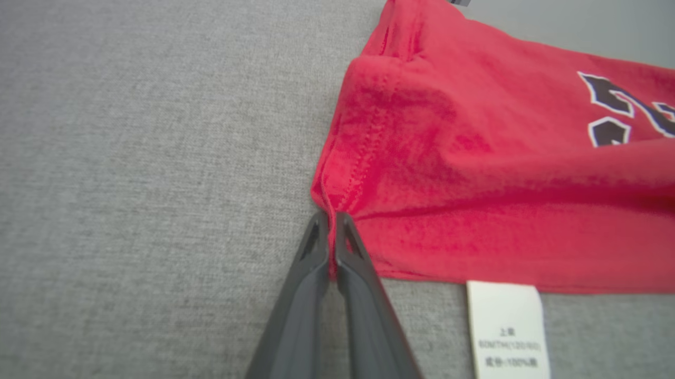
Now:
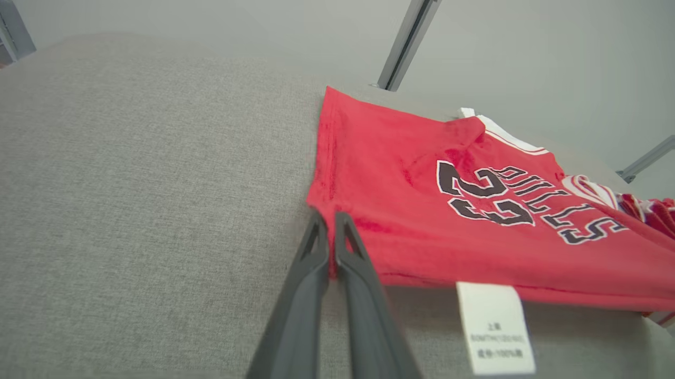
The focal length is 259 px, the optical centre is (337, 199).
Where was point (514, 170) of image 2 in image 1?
out of view
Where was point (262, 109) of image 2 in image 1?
[331, 41]
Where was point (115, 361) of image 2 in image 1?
out of view
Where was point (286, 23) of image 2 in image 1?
out of view
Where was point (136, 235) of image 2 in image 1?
[137, 364]
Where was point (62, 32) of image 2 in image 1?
out of view
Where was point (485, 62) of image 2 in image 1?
out of view
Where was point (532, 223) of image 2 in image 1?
out of view
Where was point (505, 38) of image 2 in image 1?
out of view
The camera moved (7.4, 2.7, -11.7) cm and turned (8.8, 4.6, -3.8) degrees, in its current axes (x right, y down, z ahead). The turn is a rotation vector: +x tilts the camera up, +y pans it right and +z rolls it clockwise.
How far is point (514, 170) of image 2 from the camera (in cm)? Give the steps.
Same point in image 1: out of view, so can't triangulate
Depth ≈ 33.3 cm
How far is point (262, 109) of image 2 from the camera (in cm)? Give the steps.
Same point in image 1: (331, 41)
Lens distortion: small
With the camera's turn undone = (331, 41) rotated by (-8.8, -4.6, 3.8) degrees = (320, 90)
Shift in x = 320 − 262 = 58 px
Pixels from centre = 320 − 337 = -17 px
Depth = (focal length × move right − pixels from centre × move ahead) / shift = (259 × 7.4 − (-17) × (-11.7)) / 58 = (1916.6 − 198.9) / 58 = 1717.7 / 58 = 29.6 cm
